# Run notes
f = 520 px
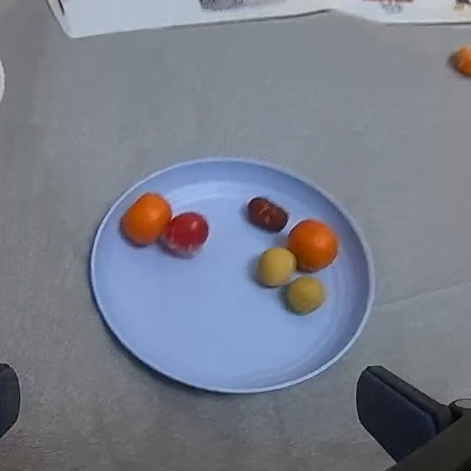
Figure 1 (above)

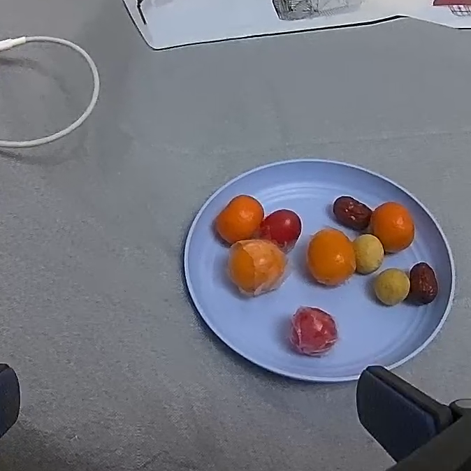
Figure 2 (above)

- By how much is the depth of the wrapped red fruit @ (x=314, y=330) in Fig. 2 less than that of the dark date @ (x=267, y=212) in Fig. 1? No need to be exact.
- 0.07 m
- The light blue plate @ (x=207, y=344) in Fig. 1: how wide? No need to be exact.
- Approximately 0.20 m
